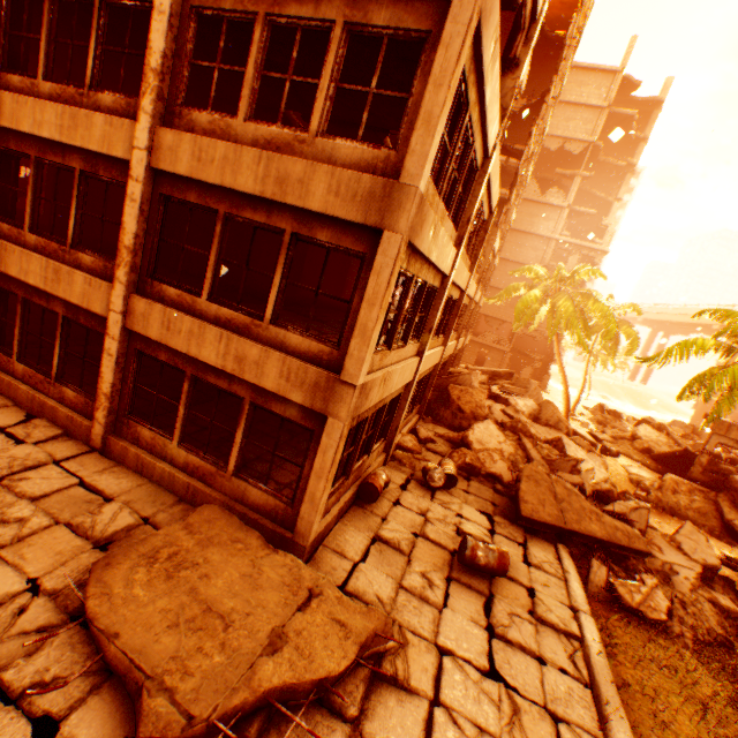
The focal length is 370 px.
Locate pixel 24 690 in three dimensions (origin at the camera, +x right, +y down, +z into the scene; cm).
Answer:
(-356, 332, 382)

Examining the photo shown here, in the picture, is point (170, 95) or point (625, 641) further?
point (625, 641)

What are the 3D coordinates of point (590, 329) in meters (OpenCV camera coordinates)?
(18.73, -3.36, 31.14)

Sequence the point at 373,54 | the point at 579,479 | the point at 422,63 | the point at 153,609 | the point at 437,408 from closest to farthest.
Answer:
the point at 153,609 < the point at 422,63 < the point at 373,54 < the point at 579,479 < the point at 437,408

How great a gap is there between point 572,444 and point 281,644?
17.1 meters

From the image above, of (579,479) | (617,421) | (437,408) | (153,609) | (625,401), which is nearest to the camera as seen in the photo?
(153,609)

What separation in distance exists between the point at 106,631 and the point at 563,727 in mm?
6116

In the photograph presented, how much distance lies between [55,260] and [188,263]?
18.4 feet

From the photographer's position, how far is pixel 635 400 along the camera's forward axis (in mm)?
74250

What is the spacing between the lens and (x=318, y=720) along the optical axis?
4445 mm

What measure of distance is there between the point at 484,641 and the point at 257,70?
32.9 feet

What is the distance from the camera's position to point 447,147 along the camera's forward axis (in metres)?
6.44

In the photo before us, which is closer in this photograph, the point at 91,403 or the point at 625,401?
the point at 91,403

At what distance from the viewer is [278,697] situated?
4.21m

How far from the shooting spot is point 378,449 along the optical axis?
33.8ft

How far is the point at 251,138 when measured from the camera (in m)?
6.04

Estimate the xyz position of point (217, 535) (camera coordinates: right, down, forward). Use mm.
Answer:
(-2440, 2681, 5938)

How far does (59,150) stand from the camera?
24.6ft

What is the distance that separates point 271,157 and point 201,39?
17.9 feet

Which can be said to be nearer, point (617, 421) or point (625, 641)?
point (625, 641)

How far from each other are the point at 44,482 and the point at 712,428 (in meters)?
24.2

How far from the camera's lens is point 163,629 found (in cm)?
432

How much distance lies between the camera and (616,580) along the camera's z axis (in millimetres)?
8617
